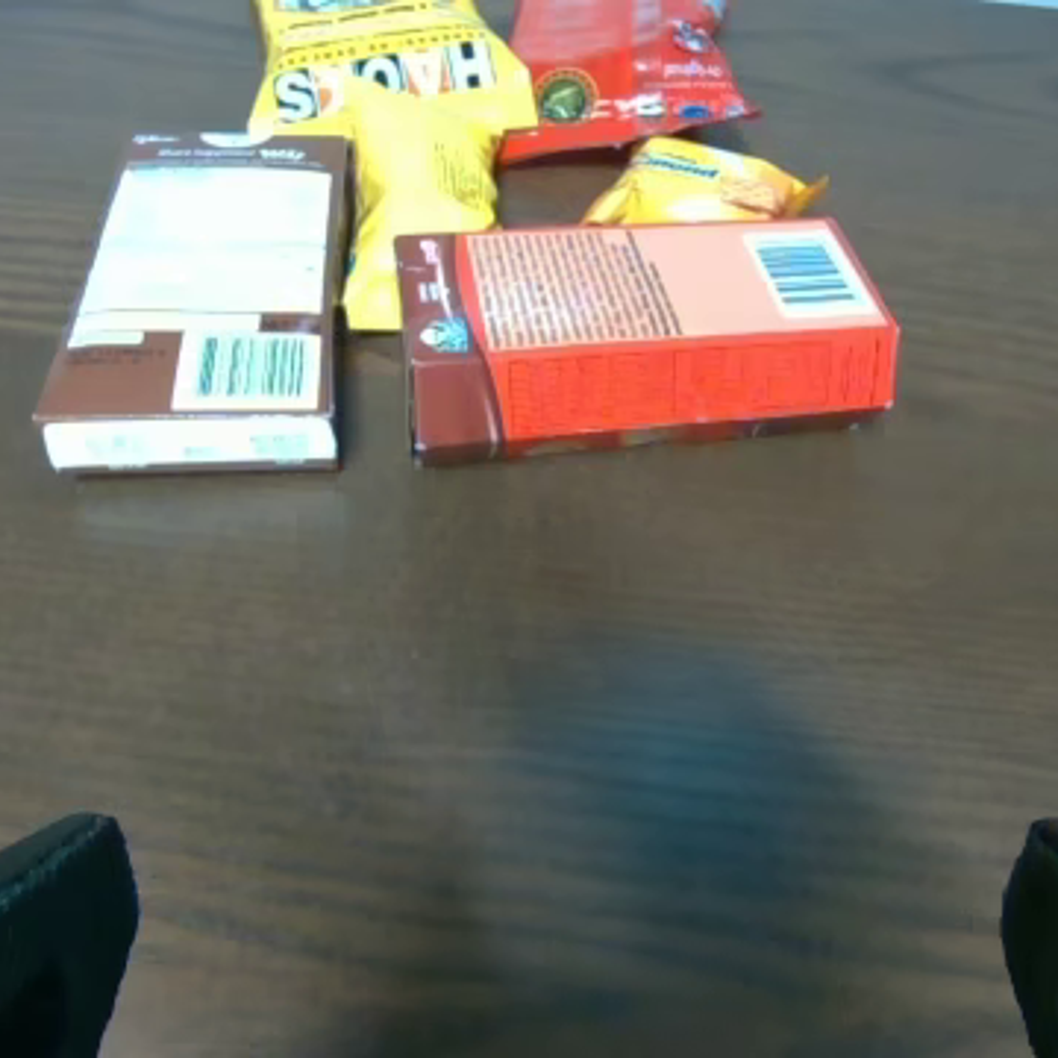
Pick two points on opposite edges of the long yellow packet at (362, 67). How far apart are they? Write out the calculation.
Real size ~ 10.2 cm
Opposite edges: (265, 67), (524, 67)
Size in pixels = 524 - 265 = 259 px
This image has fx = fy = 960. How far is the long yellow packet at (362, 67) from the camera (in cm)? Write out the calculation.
Depth = focal length * real size / size in pixels = 960 * 10.2 / 259 = 37.8 cm
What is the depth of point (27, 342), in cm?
30.1
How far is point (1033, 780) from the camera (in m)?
0.233
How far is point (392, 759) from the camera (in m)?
0.224
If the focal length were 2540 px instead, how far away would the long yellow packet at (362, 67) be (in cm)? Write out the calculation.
Depth = focal length * real size / size in pixels = 2540 * 10.2 / 259 = 100.0 cm
